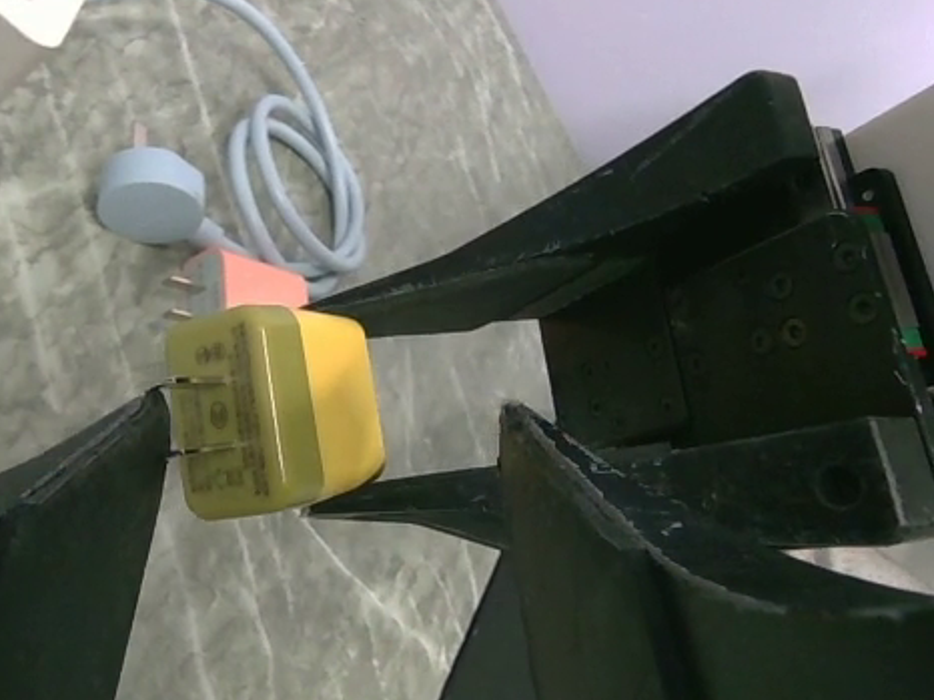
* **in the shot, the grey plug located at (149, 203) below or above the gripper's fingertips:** above
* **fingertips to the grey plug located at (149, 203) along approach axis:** 121 millimeters
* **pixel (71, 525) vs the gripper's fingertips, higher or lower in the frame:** lower
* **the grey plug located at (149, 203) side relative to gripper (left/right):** left
